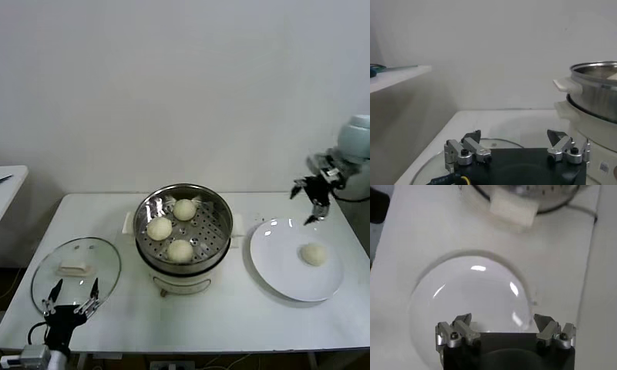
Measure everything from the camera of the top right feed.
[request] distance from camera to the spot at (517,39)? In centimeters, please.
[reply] 63.4
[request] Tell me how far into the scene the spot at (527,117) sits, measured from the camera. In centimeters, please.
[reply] 63.9
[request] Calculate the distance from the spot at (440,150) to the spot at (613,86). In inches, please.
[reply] 17.5
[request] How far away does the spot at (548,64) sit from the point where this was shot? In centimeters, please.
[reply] 64.5
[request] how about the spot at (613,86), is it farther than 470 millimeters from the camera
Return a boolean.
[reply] False
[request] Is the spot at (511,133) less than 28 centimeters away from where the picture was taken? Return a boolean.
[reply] False
